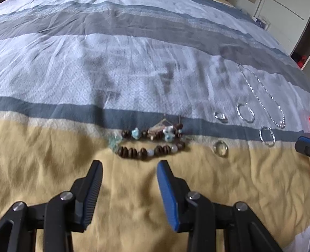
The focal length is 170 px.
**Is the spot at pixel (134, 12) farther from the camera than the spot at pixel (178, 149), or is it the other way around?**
the spot at pixel (134, 12)

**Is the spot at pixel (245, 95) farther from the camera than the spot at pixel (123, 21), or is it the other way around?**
the spot at pixel (123, 21)

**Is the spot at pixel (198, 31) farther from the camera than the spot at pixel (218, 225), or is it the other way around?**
the spot at pixel (198, 31)

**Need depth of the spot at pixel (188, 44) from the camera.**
about 13 in

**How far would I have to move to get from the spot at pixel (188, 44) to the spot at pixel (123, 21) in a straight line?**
about 6 in

